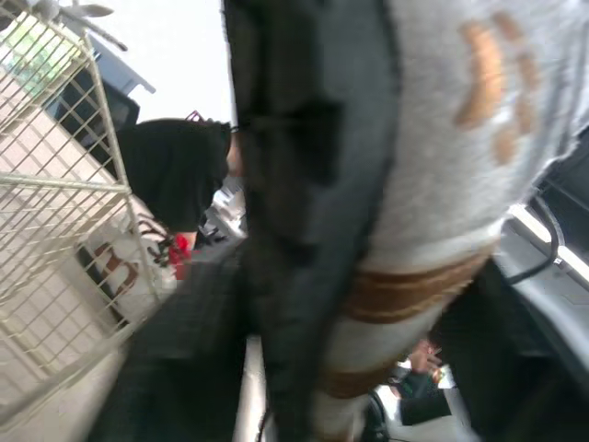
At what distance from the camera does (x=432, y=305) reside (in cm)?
6.2

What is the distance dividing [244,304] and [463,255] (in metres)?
0.04

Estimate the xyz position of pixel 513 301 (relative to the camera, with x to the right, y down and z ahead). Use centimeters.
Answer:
(3.8, 1.4, 6.4)

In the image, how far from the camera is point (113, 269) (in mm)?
380

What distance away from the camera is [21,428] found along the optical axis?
0.20 meters

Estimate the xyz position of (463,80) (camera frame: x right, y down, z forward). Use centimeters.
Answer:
(2.4, -2.0, 5.1)

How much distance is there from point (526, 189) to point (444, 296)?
2.4cm

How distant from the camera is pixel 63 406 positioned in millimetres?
235

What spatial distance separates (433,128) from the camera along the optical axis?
54 mm

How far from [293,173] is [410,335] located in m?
0.04

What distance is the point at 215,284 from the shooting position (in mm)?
68

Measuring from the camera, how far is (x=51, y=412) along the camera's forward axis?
0.742 feet

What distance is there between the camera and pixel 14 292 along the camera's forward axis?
273 millimetres

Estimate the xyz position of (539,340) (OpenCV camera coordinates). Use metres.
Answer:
(0.041, 0.020, 0.060)

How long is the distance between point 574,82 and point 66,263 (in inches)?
15.41

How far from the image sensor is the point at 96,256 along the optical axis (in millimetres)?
386
